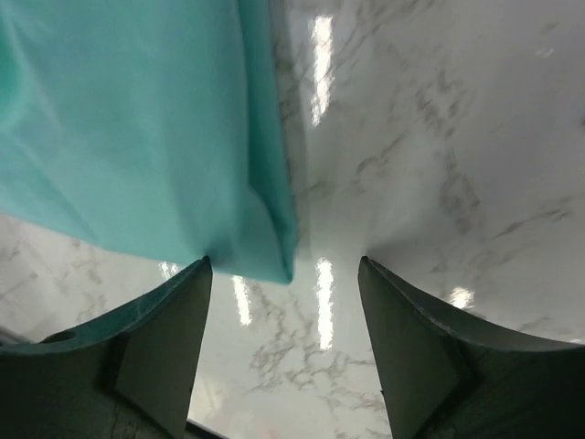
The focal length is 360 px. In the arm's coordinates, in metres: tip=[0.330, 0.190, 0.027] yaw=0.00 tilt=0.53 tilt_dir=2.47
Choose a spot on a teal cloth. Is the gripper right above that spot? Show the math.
Teal cloth: at (143, 148)
Where the gripper would land: (300, 250)
Gap right in the picture: about -0.054 m
Gap up in the picture: about 0.049 m
Picture right, in the arm's axes = (cos(yaw), sin(yaw)) = (cos(0.00), sin(0.00)) = (1.000, 0.000)
Picture up, in the arm's axes = (-sin(yaw), cos(yaw)) = (0.000, 1.000)
Move = gap right * picture right + gap up * picture up = -0.054 * (1.000, 0.000) + 0.049 * (0.000, 1.000) = (-0.054, 0.049) m
Goal = tip + move = (0.330, 0.190) + (-0.054, 0.049) = (0.276, 0.239) m
Length of the move = sqrt((-0.054)^2 + 0.049^2) = 0.073 m
Lined up (within 0.02 m)? 0.073 >= 0.02, so no
